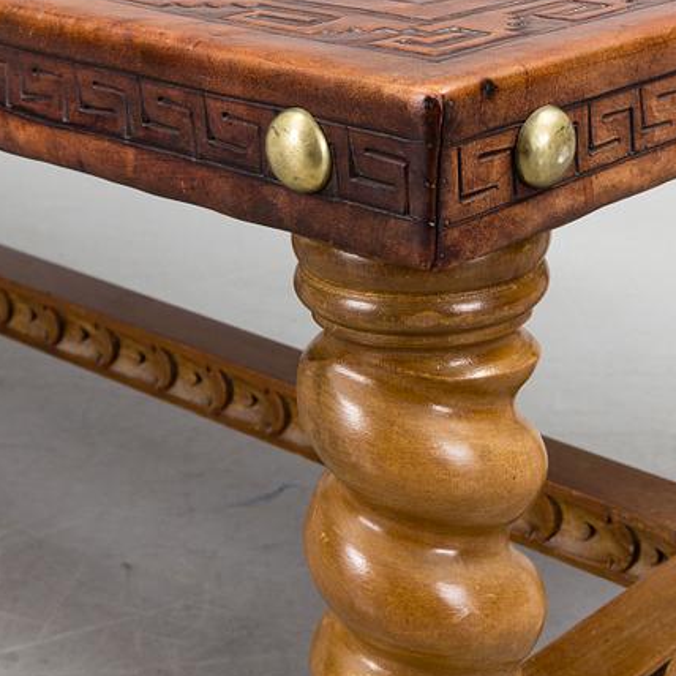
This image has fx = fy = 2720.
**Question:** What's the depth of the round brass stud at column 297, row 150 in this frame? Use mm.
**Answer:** Maybe 1179 mm.

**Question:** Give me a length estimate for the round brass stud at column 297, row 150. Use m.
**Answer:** 0.038 m or so.

